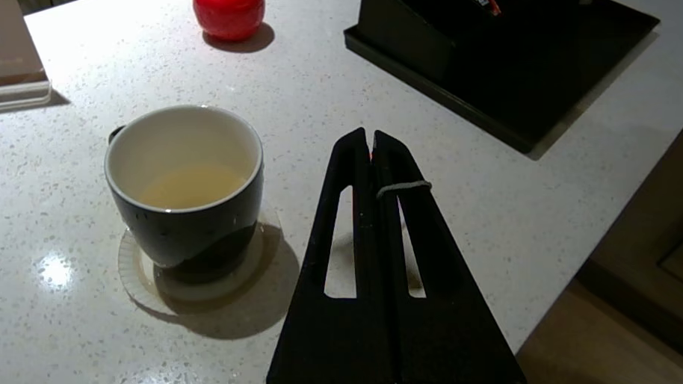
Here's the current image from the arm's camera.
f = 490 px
Input: For my lab report, what is the width of the cup at (x=189, y=137)?
Output: roughly 8.3 cm
Input: Need depth of the cup at (x=189, y=137) from the camera.
Output: roughly 32.4 cm
